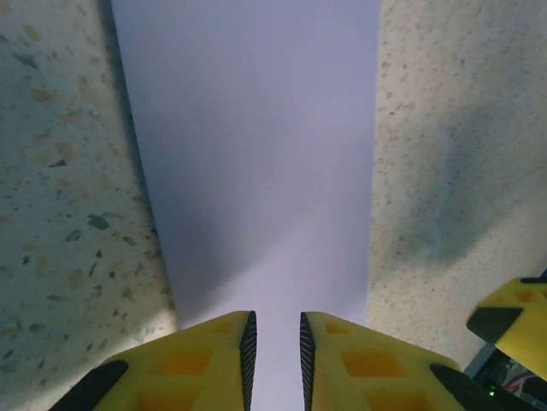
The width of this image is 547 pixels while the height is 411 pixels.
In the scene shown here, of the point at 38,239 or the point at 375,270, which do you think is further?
the point at 375,270

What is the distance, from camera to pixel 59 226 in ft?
0.246

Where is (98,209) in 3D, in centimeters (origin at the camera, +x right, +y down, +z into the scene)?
(-4.2, 0.1, 7.9)

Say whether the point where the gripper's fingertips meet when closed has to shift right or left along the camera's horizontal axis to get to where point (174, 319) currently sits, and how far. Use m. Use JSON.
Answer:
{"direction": "left", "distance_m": 0.031}

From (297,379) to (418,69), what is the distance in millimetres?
152

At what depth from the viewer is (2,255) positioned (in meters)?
0.070

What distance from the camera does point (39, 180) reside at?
7.0cm

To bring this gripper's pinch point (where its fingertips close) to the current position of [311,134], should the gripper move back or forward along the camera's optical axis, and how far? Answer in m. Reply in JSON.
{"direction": "forward", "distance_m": 0.025}

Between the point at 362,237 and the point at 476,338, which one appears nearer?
the point at 362,237

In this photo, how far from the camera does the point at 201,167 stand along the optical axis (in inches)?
3.69

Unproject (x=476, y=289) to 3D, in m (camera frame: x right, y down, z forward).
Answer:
(0.181, 0.075, 0.294)

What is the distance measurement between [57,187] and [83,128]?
0.014 meters

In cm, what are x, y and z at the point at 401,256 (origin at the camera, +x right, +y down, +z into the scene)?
(7.1, 2.9, 18.5)

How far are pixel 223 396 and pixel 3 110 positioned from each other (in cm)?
6.7

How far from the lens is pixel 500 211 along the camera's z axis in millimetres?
283

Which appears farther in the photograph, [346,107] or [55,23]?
[346,107]

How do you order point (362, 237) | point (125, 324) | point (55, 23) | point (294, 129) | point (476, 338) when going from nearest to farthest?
point (55, 23), point (125, 324), point (294, 129), point (362, 237), point (476, 338)

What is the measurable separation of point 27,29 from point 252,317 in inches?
3.10

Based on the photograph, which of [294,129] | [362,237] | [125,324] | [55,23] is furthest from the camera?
[362,237]

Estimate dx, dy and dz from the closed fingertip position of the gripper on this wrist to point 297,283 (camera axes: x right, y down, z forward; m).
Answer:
(0.008, -0.003, 0.040)

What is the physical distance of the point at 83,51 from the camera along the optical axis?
0.070 metres

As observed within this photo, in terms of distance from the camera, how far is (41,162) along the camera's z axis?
0.070 meters

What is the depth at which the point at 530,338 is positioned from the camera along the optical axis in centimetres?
17.3

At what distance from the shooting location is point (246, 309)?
11.9 centimetres

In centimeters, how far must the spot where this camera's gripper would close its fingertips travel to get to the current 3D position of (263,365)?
5.0

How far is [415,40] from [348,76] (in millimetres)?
47

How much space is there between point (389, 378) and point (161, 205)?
67mm
